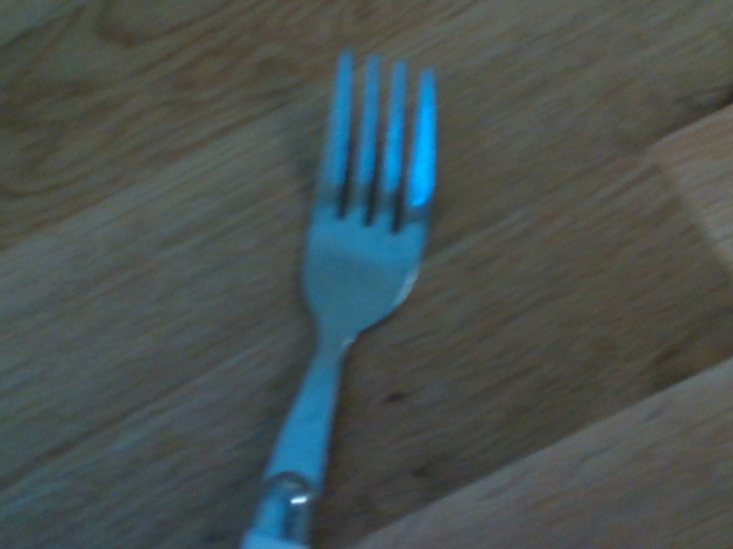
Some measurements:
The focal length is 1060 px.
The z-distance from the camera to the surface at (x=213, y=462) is 24 cm.
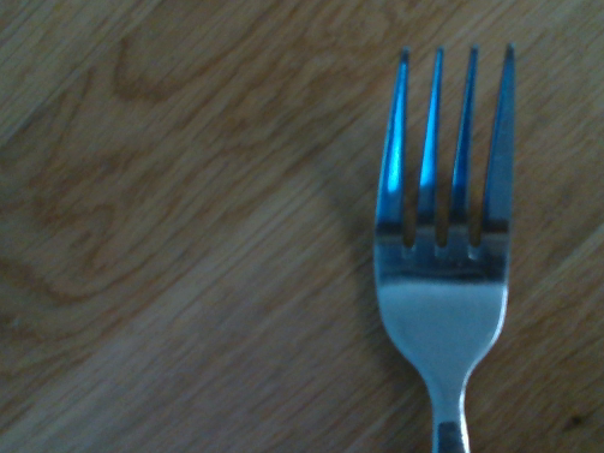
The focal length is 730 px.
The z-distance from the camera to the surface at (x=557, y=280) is 15 cm.
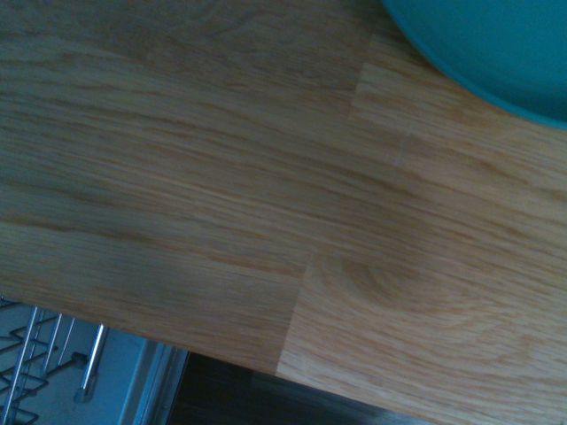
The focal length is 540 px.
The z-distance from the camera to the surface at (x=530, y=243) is 21 cm.
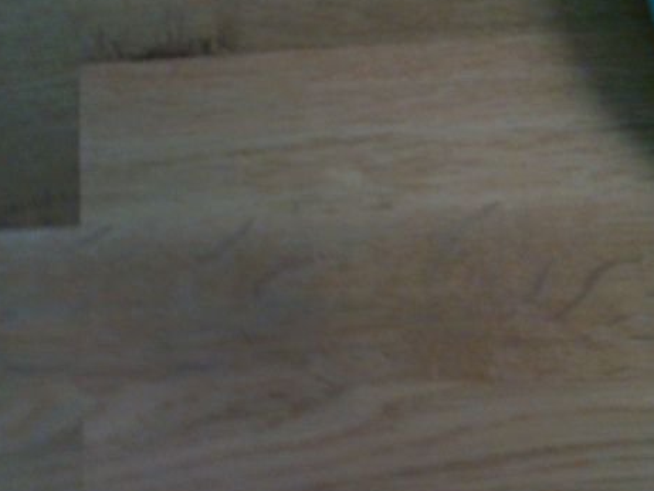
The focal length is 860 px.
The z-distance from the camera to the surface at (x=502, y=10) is 27 cm.
